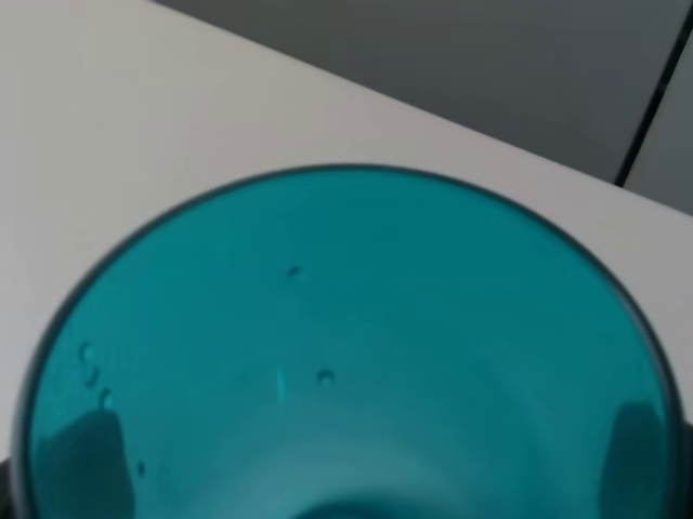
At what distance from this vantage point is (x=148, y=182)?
0.807 ft

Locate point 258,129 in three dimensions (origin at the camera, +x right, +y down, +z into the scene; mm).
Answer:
(-36, -53, 265)

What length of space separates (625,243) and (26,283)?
202 millimetres

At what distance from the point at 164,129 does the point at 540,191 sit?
0.149m

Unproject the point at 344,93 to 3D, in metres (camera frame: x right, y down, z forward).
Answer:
(-0.002, -0.071, 0.280)

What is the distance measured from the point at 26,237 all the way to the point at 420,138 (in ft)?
0.489

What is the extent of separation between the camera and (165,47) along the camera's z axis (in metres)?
0.297

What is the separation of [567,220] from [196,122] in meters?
0.149

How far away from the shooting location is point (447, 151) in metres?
0.259

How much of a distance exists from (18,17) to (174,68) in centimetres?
8.5

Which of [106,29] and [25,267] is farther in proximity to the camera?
[106,29]

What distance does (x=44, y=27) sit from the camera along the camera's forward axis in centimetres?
30.4

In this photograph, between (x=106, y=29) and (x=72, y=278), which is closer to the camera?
(x=72, y=278)

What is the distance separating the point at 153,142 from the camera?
25.9 centimetres

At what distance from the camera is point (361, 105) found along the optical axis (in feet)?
0.906

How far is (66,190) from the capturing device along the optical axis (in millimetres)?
242

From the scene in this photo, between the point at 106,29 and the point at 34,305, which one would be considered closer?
the point at 34,305

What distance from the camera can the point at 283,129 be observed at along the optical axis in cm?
26.6

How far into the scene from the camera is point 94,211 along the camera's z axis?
0.775ft

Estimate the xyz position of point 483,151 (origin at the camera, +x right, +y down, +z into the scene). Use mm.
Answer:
(53, -43, 260)
